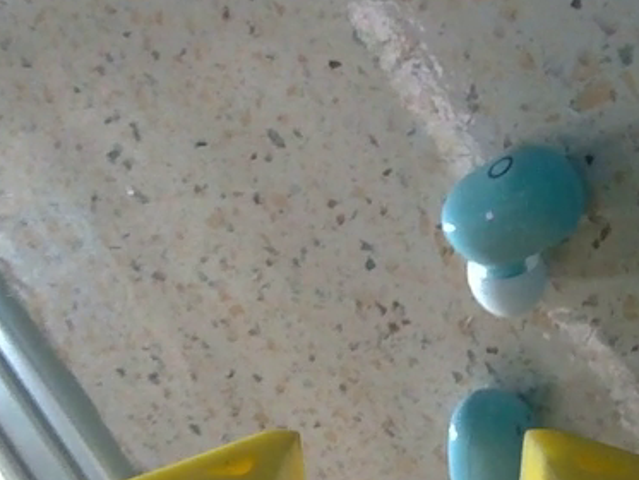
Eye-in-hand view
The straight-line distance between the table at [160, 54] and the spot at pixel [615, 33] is 8.9 cm.
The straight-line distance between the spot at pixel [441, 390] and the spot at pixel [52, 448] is 14.7 cm.
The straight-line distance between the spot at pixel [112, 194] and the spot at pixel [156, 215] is 1.4 cm.
